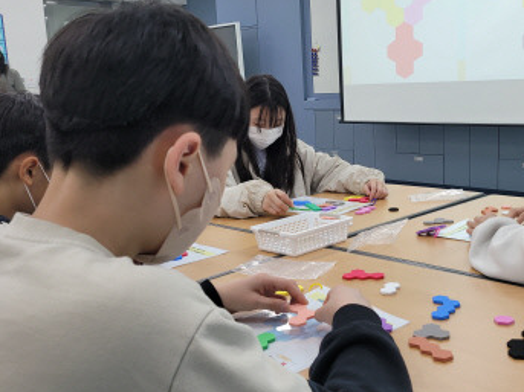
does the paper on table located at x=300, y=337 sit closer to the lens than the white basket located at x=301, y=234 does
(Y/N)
Y
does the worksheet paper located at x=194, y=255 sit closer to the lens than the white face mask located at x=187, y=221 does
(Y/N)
N
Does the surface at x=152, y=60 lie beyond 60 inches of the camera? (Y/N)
N
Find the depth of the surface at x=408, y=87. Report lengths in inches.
167.3 inches
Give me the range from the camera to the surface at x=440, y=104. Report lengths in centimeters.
412.2 centimeters
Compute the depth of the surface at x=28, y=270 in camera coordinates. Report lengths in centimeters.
82.1 centimeters
